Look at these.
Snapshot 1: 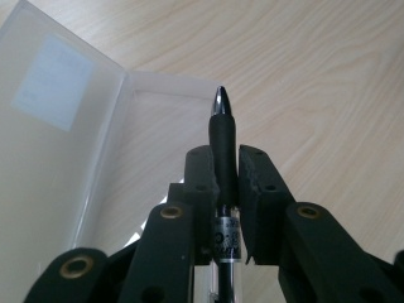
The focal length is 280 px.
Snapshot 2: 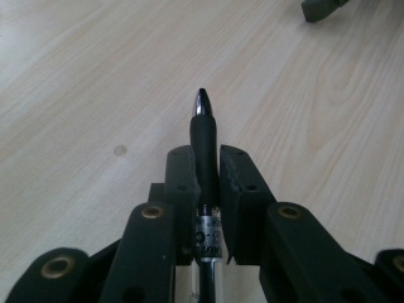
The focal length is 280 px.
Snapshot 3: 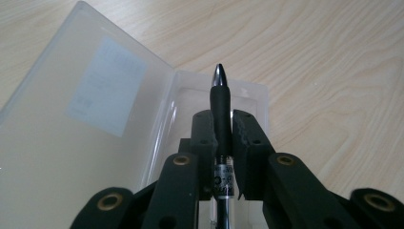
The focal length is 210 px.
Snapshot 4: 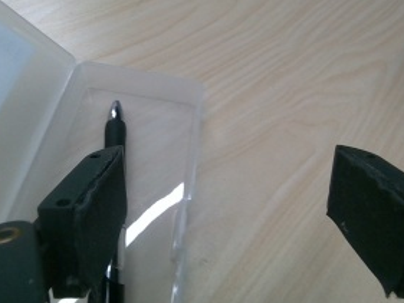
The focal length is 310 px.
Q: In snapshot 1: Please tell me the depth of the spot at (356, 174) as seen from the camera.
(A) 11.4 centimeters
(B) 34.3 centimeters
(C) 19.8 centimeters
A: (C)
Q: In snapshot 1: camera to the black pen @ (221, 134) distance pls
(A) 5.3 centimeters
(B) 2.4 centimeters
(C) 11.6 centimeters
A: (C)
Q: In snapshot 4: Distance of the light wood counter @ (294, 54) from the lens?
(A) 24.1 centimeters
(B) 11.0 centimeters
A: (A)
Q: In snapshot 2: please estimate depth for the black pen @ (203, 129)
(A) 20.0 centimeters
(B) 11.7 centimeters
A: (B)
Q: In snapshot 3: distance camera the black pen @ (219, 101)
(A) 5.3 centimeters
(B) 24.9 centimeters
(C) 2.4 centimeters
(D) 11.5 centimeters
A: (D)
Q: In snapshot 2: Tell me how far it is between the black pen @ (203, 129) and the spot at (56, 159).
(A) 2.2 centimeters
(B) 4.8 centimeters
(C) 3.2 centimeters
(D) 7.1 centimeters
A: (D)
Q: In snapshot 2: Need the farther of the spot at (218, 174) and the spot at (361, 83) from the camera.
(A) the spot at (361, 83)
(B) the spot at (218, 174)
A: (A)
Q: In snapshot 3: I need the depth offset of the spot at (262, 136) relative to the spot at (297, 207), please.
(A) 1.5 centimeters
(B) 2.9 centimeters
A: (B)
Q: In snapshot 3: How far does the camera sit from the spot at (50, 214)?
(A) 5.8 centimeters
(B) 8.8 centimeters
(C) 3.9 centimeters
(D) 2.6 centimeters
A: (B)
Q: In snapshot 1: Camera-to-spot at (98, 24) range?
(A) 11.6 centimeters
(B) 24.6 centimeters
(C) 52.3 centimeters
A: (B)
